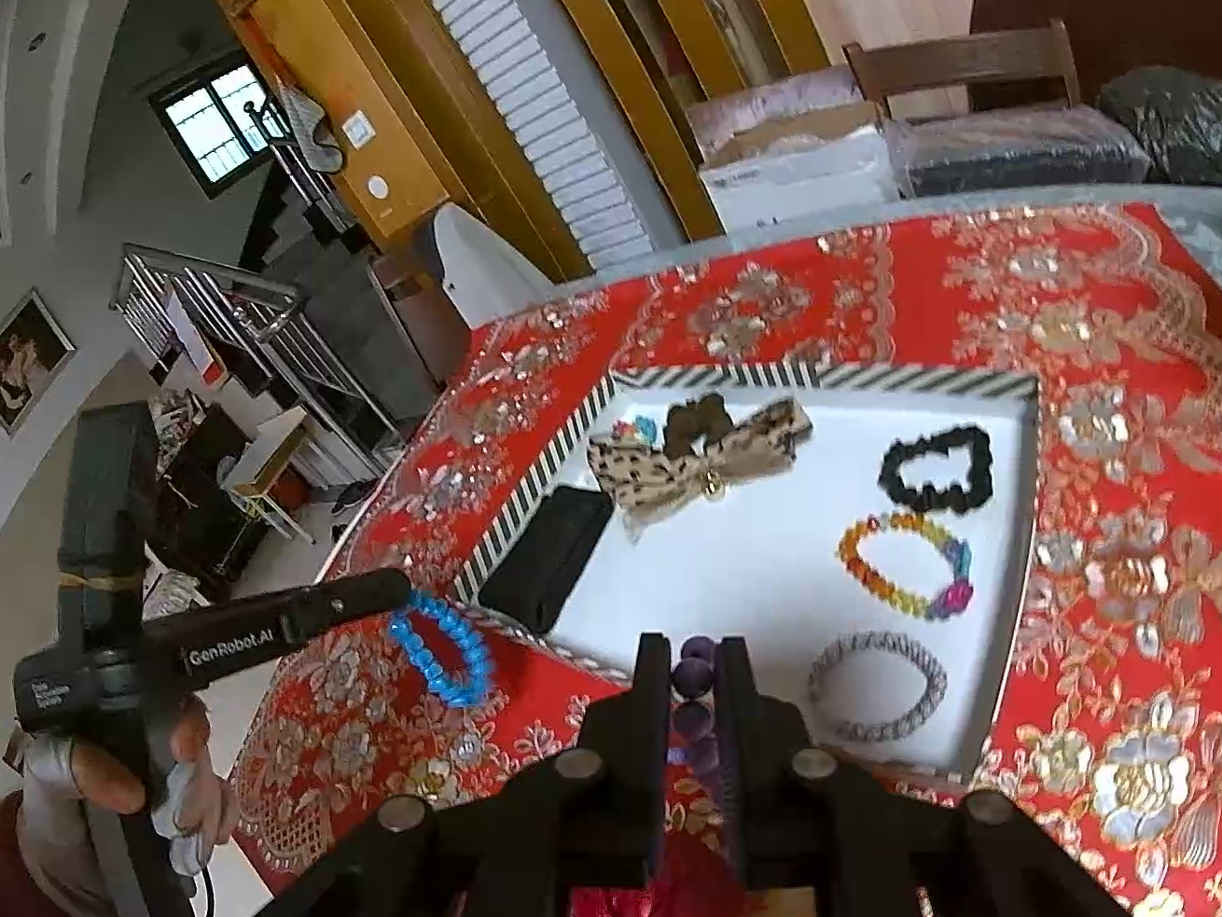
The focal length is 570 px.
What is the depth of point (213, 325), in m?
2.104
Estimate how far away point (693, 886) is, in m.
0.197
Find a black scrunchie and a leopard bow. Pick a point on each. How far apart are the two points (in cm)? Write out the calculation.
Black scrunchie: at (923, 500), depth ≈ 29.1 cm
Leopard bow: at (643, 479), depth ≈ 37.0 cm
Offset across the image ≈ 15.6 cm
Depth offset = 37.0 − 29.1 = 7.9 cm
Distance = √(offset across the image² + depth offset²) = √(15.6² + 7.9²) = 17.5 cm
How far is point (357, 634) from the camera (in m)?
0.448
